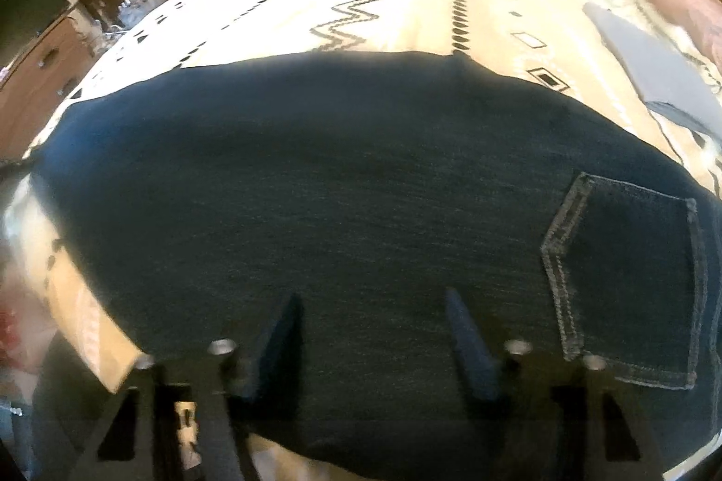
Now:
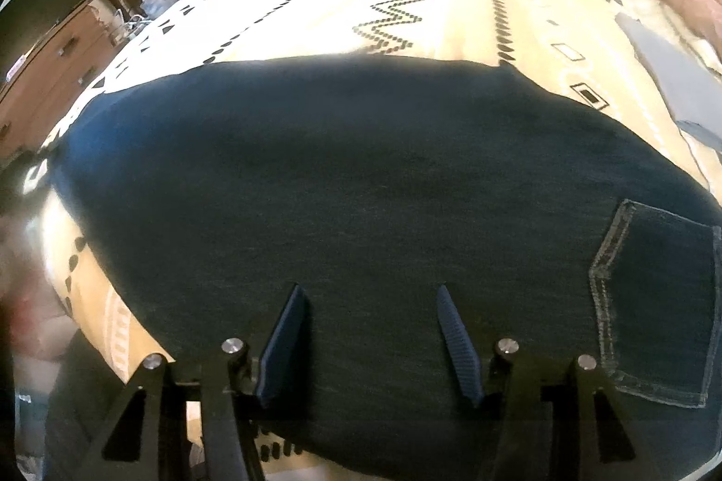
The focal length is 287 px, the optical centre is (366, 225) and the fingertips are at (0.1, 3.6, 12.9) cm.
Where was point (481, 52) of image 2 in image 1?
[435, 43]
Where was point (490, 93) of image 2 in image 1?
[435, 80]
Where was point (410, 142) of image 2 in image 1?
[365, 129]
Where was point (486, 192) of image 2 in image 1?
[433, 171]
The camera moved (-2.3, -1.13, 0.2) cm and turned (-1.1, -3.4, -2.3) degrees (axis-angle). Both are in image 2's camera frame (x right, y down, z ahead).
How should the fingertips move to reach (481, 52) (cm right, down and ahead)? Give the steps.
In image 1: (435, 43)
Lens distortion: too large to triangulate
Estimated depth ~ 22.1 cm
Right of the camera ~ 10.9 cm
Down from the camera ~ -16.5 cm
From the fingertips = (right, down, depth) - fingertips = (10.9, -16.5, 22.1) - (0.1, 3.6, 12.9) = (10.8, -20.1, 9.2) cm
Between the fingers? no
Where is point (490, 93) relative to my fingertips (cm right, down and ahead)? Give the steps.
In image 1: (435, 80)
Lens distortion: too large to triangulate
Estimated depth ~ 16.9 cm
Right of the camera ~ 8.5 cm
Down from the camera ~ -9.0 cm
From the fingertips = (right, down, depth) - fingertips = (8.5, -9.0, 16.9) - (0.1, 3.6, 12.9) = (8.4, -12.6, 4.0) cm
Between the fingers? no
